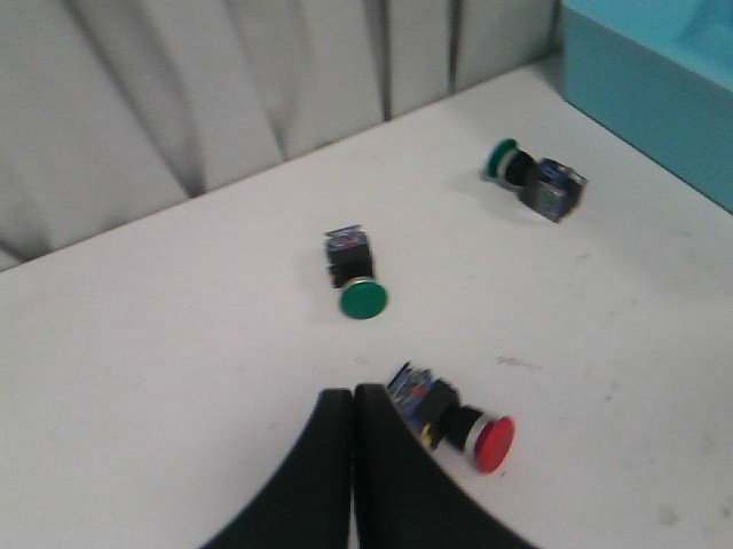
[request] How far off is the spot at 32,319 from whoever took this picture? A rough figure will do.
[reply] 46 cm
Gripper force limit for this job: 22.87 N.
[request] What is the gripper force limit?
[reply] The gripper force limit is 22.87 N.
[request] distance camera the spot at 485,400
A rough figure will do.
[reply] 37 cm
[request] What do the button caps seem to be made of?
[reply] Plastic
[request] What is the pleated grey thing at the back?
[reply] A fabric curtain
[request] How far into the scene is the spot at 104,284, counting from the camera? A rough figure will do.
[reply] 48 cm
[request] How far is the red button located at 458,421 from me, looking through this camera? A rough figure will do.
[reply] 31 cm
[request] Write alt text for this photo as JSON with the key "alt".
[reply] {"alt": "Three small dark push-button parts lying on a pale tabletop, seen from a gripper camera"}
